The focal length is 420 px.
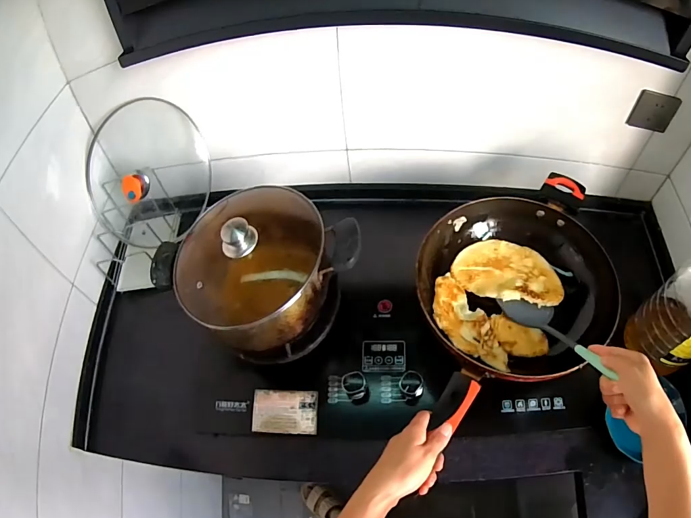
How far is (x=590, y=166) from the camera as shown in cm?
76.9

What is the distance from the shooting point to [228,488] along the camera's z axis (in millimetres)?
1421

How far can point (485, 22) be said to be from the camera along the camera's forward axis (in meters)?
0.473

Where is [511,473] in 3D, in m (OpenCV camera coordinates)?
(0.259, 0.357, 0.580)

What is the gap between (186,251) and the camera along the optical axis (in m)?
0.654

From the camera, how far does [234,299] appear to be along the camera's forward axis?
2.154ft

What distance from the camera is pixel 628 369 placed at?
34.8 centimetres

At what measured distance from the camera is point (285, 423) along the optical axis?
68.2cm

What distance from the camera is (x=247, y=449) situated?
2.266 feet

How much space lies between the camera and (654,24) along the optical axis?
42.7cm

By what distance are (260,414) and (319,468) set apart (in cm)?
14.1

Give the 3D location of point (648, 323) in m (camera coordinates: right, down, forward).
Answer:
(0.511, 0.100, 0.565)

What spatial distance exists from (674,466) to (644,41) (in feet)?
1.899

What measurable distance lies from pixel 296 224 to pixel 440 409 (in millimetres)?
416

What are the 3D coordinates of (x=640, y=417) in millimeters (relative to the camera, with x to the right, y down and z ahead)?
(296, 161, 323)

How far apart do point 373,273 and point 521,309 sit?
35.6 centimetres
